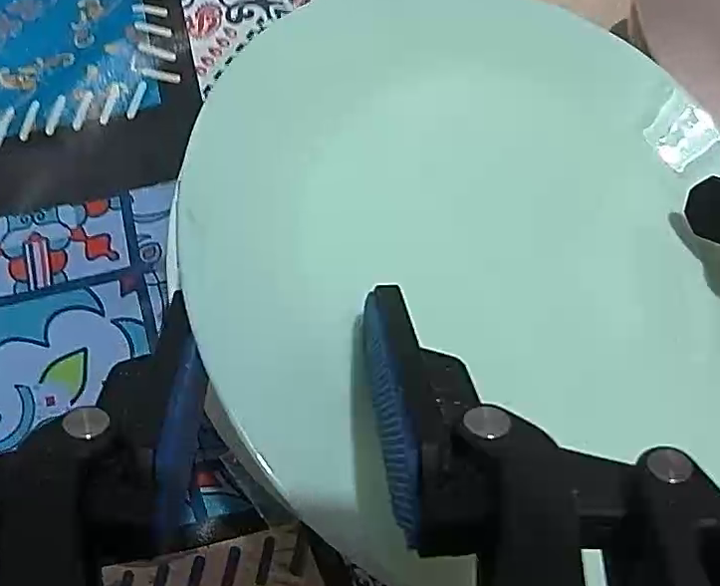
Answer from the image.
Estimate the distance between the camera and the surface at (152, 534).
2.7 inches.
Estimate the distance between the camera and the surface at (48, 219).
7.1 inches.
Estimate the distance between the camera and the surface at (687, 400).
5.8 inches.
Estimate the distance between the camera and the surface at (676, 152).
6.8 inches.
Estimate the distance between the camera and the surface at (542, 348).
5.6 inches.
Estimate the distance between the camera and the surface at (452, 331).
5.3 inches.
The surface at (333, 231) is how far from the camera?
5.0 inches.
Determine the distance from the surface at (48, 219) to the surface at (542, 348).
6.0 inches.
